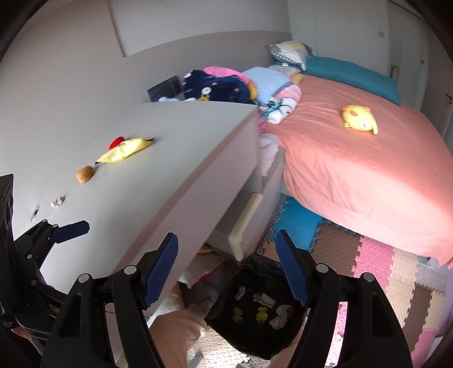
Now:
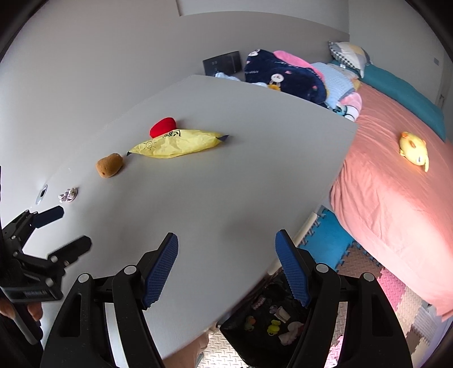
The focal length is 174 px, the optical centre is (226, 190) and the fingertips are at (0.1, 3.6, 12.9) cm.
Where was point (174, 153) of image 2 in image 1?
[123, 156]
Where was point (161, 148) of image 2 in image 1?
[115, 155]
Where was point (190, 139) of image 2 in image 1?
[130, 145]
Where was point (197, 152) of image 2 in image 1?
[136, 152]
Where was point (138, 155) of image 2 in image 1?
[102, 163]
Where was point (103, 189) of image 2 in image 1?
[83, 192]
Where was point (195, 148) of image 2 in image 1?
[134, 150]
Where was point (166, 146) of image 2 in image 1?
[118, 153]
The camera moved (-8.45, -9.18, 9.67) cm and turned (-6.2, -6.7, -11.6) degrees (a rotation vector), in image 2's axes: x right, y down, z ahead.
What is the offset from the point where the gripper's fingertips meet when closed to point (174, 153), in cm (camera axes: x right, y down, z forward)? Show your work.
Match in image 1: (123, 156)
Lens distortion: too large to triangulate
Estimated depth ~ 22.2 cm
Right of the camera ~ -6.9 cm
Down from the camera ~ -5.0 cm
Offset = (right, down, depth) - fingertips = (-6.9, -5.0, 22.2) - (0.1, 3.6, 12.9) = (-7.0, -8.6, 9.3) cm
Between the fingers? no
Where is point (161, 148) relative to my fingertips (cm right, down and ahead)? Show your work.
Match in image 1: (115, 155)
Lens distortion: too large to triangulate
Estimated depth ~ 22.0 cm
Right of the camera ~ -8.8 cm
Down from the camera ~ -5.8 cm
Offset = (right, down, depth) - fingertips = (-8.8, -5.8, 22.0) - (0.1, 3.6, 12.9) = (-8.9, -9.4, 9.1) cm
Between the fingers? no
